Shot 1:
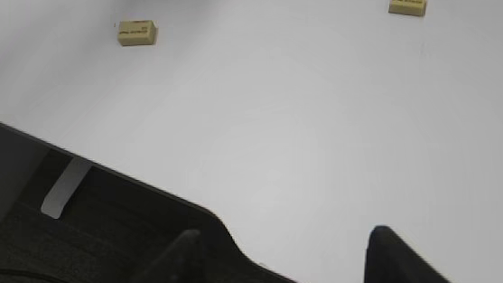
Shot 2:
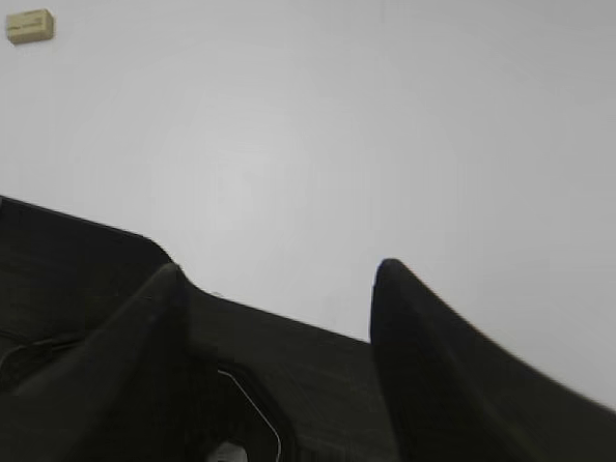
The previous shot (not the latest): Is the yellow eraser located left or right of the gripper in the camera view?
right
